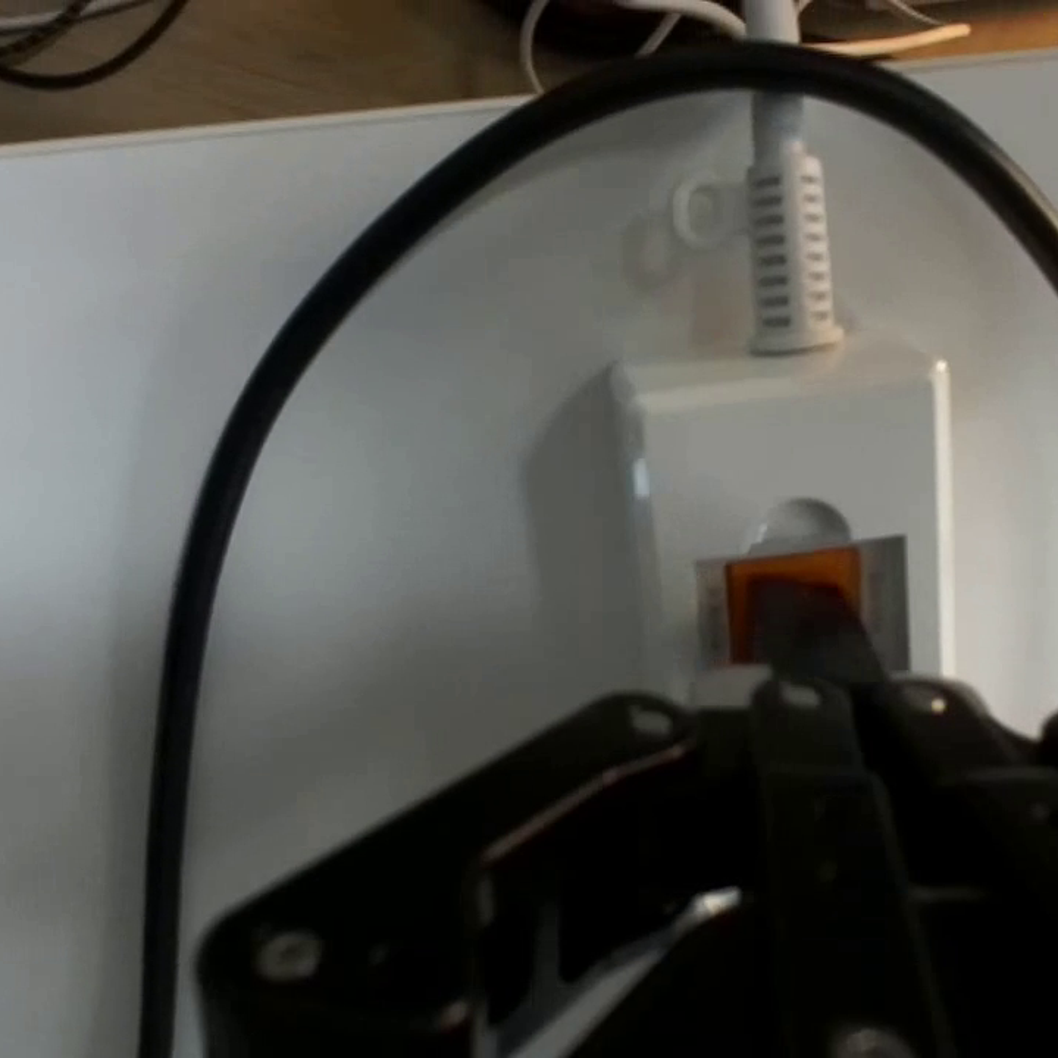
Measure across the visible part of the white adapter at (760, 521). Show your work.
Physical size ≈ 4.8 cm
Edge pixels: (633, 533), (948, 505)
Apparent size = √((948 − 633)² + (533 − 505)²) = 316 px
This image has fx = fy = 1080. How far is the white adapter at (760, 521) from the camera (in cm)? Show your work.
Distance = focal length × physical size ÷ apparent size = 1080 × 4.8 ÷ 316 = 16.4 cm
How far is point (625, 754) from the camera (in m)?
0.114
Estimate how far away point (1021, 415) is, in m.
0.197
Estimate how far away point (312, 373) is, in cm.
18.9
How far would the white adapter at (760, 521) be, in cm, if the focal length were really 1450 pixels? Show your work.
Distance = focal length × physical size ÷ apparent size = 1450 × 4.8 ÷ 316 = 22.0 cm
